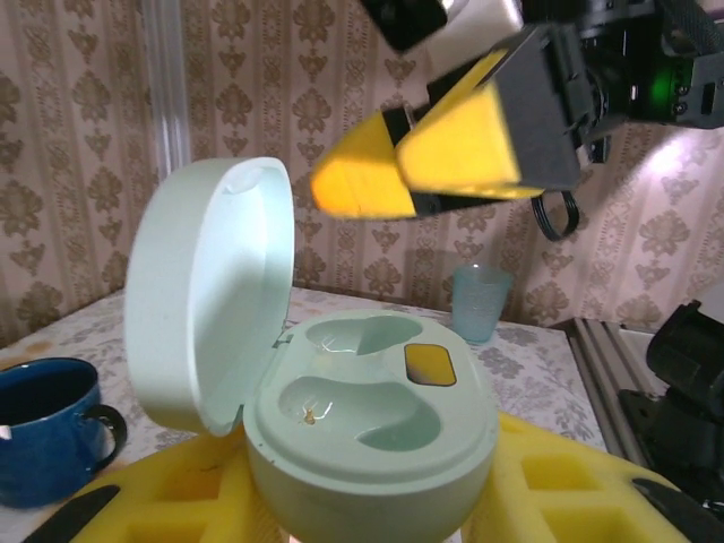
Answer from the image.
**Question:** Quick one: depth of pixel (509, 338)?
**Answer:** 64.7 centimeters or so.

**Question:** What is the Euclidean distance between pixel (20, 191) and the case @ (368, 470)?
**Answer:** Looks like 67.5 centimeters.

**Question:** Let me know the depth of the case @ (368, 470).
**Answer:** About 5.3 centimeters from the camera.

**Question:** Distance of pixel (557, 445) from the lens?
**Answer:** Maybe 7.1 centimeters.

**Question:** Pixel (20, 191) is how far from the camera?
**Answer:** Around 55.2 centimeters.

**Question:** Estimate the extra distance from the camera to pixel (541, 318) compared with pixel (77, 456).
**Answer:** 40.3 centimeters.

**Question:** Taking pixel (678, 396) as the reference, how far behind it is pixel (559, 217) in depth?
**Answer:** Pixel (559, 217) is farther by 27.4 centimeters.

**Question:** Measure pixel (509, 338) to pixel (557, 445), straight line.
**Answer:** Roughly 60.8 centimeters in a straight line.

